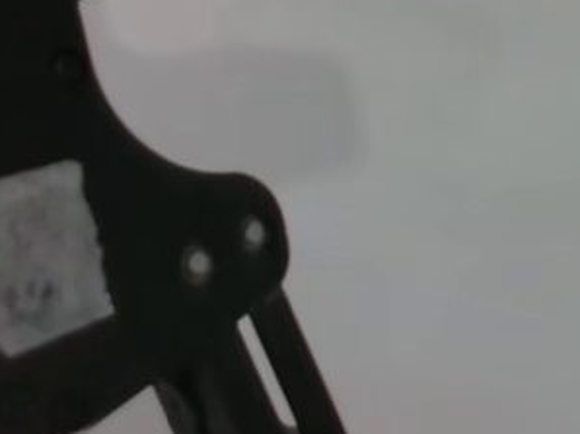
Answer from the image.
The distance from the camera to the surface at 349,170 comes out to 36.7 cm.
Measured from the camera, the surface at 448,28 is 42.1 cm away.
The camera is separated from the surface at 94,45 by 36.5 cm.
